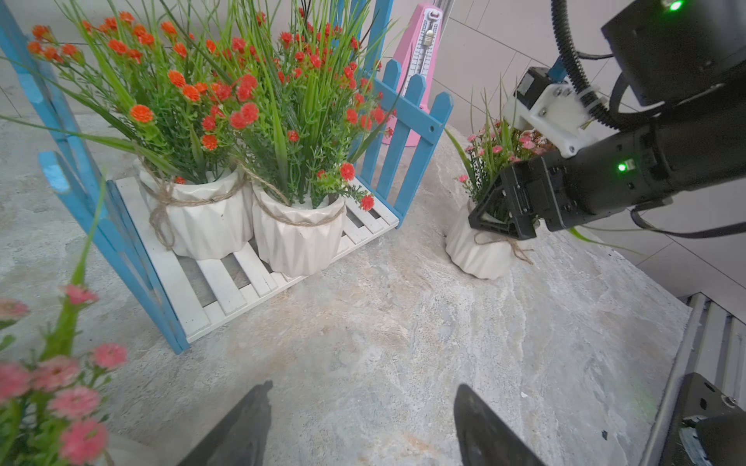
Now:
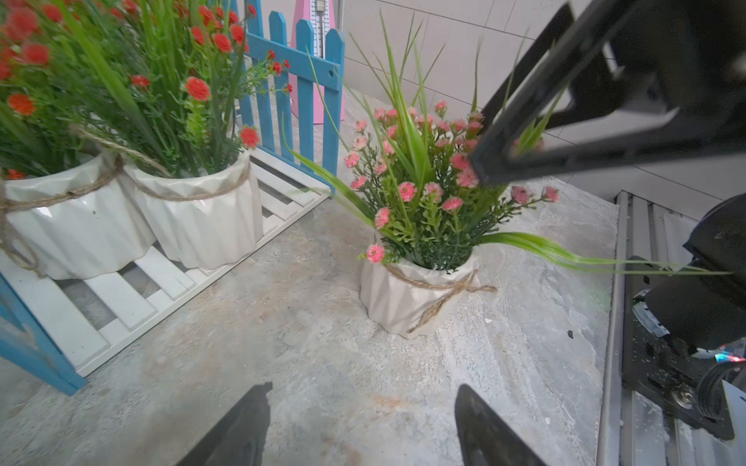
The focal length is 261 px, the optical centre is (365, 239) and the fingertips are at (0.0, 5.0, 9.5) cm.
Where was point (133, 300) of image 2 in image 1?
[230, 289]
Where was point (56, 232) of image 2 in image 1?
[192, 224]
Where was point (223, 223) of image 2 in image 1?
[314, 247]
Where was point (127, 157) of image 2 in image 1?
[260, 183]
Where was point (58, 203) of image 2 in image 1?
[201, 205]
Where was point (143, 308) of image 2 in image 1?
[237, 298]
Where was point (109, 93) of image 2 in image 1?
[273, 147]
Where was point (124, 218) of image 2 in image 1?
[238, 221]
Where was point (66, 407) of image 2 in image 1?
[173, 363]
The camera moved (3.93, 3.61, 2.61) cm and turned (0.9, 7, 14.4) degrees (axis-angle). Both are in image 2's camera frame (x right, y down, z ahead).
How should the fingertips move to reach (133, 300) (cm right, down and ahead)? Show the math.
In image 1: (230, 289)
Lens distortion: small
With the camera's turn undone = (230, 289) rotated by (-0.9, -7, -14.4) degrees = (205, 336)
Parallax in x = 205 - 133 = 72 px
Pixels from centre = 205 - 365 = -160 px
Depth = (focal length · move right - pixels from centre · move ahead) / parallax = (261 · 3.93 - (-160) · 2.61) / 72 = (1025.73 - (-417.6)) / 72 = 1443.33 / 72 = 20.0 cm
Right of the camera ≈ -17.8 cm
Down from the camera ≈ 4.4 cm
Offset = (right, down, depth) - fingertips = (-17.8, 4.4, 20.0) - (0.0, 5.0, 9.5) = (-17.8, -0.6, 10.5) cm
Between the fingers? no
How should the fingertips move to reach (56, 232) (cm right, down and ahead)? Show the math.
In image 1: (192, 224)
Lens distortion: small
With the camera's turn undone = (192, 224) rotated by (-0.9, -7, -14.4) degrees = (144, 279)
Parallax in x = 144 - 56 = 88 px
Pixels from centre = 144 - 365 = -221 px
Depth = (focal length · move right - pixels from centre · move ahead) / parallax = (261 · 3.93 - (-221) · 2.61) / 88 = (1025.73 - (-576.81)) / 88 = 1602.54 / 88 = 18.2 cm
Right of the camera = (x - centre x) · depth / focal length = (56 - 365) · 18.2 / 261 = -21.5 cm
Down from the camera = (y - centre y) · depth / focal length = (232 - 239) · 18.2 / 261 = -0.5 cm
Offset = (right, down, depth) - fingertips = (-21.5, -0.5, 18.2) - (0.0, 5.0, 9.5) = (-21.5, -5.5, 8.7) cm
Between the fingers? no
